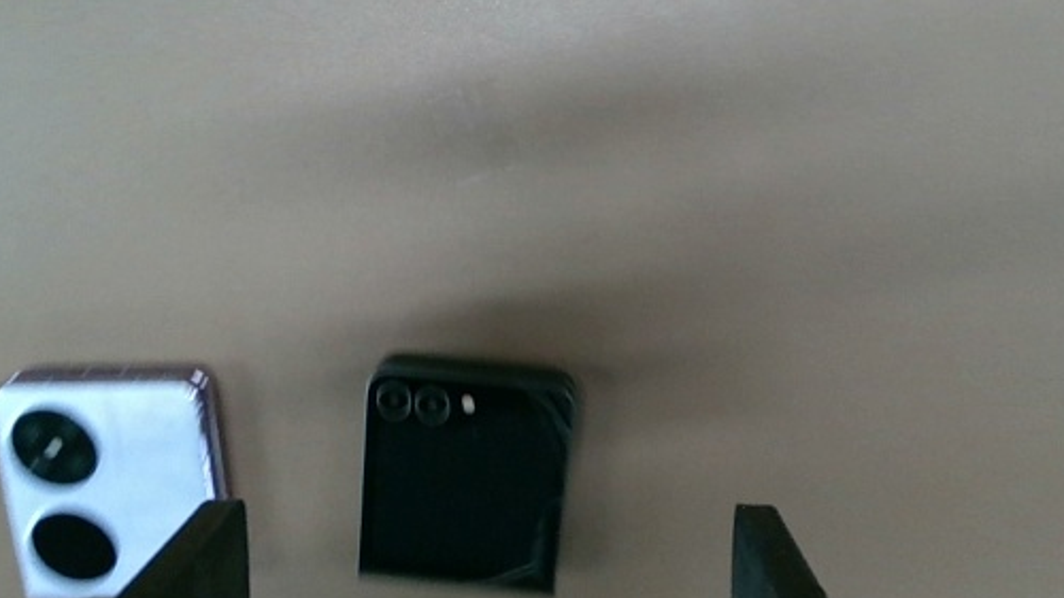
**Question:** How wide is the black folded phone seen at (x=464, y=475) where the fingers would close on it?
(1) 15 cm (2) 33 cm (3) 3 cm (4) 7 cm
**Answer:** 4

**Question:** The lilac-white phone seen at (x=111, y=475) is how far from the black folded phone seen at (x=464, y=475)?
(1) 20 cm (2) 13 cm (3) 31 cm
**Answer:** 2

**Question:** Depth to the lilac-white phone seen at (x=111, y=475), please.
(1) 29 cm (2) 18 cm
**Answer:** 1

